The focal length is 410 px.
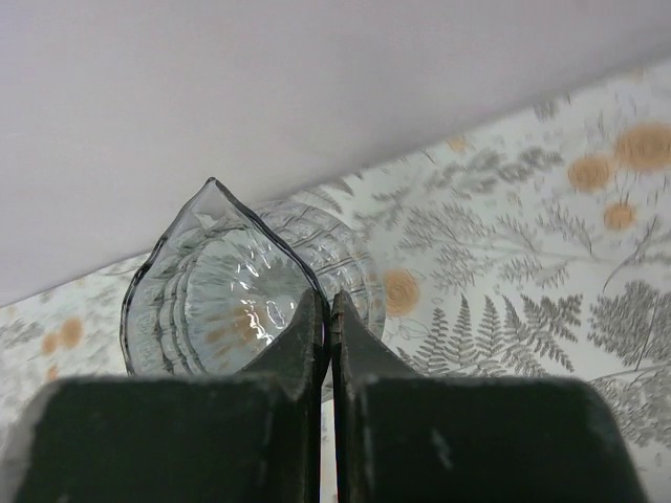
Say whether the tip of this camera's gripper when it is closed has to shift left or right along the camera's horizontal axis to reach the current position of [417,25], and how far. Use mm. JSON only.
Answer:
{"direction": "right", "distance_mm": 54}

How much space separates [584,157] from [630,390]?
0.171 meters

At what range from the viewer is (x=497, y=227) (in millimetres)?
328

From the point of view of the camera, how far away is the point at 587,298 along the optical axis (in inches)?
11.54

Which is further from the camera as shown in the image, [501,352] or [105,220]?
[105,220]

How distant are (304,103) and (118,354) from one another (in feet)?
1.157

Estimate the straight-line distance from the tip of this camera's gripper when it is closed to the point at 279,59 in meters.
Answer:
0.176

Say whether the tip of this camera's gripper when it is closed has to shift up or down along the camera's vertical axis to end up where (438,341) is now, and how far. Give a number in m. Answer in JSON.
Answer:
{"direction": "down", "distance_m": 0.053}

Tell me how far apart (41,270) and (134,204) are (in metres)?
0.202

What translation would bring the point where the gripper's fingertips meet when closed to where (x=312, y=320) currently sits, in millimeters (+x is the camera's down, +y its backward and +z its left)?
(1, 37, 4)

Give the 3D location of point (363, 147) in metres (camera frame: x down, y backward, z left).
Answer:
(-0.094, -0.364, -0.026)

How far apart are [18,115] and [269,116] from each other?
0.525ft

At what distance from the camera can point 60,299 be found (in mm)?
521

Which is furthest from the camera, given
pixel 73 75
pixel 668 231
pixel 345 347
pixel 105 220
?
pixel 105 220

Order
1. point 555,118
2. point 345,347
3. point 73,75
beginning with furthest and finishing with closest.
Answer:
point 555,118
point 73,75
point 345,347

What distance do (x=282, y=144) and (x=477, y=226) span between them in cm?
17.4

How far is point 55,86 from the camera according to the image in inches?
9.53

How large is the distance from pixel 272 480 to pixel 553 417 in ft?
0.081

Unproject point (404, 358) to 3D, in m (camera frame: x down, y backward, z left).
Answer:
(0.086, -0.335, -0.057)

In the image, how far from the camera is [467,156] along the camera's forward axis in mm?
352

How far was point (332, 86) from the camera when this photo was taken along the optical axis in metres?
0.286

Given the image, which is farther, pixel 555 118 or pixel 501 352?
pixel 555 118

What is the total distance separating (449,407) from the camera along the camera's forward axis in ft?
0.107

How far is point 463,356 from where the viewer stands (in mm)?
317

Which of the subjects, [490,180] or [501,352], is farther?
[490,180]

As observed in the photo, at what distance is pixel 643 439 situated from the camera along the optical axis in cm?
26.3

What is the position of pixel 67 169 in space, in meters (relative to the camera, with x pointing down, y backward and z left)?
(-0.065, -0.318, 0.208)
